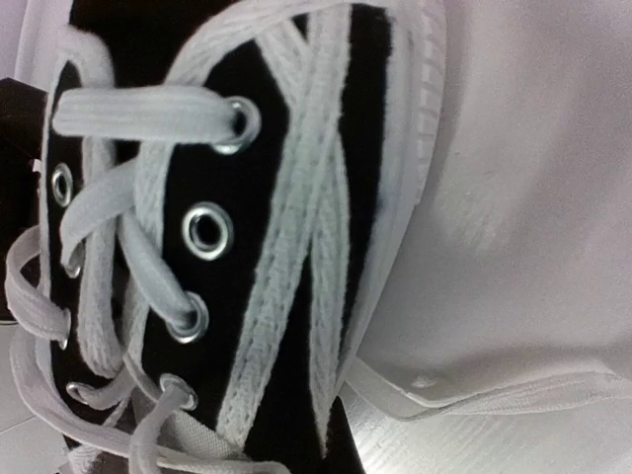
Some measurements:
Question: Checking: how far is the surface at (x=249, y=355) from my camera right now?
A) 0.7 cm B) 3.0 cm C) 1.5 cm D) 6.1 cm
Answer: D

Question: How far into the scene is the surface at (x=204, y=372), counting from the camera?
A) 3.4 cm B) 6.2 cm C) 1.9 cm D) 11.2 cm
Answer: B

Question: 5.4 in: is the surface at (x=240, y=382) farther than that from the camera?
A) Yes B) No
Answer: B

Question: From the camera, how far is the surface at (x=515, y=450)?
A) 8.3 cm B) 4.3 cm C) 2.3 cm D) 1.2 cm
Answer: A

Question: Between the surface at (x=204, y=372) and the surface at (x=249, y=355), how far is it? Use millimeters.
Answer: 11 mm

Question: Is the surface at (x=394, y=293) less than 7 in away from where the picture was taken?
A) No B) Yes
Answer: B

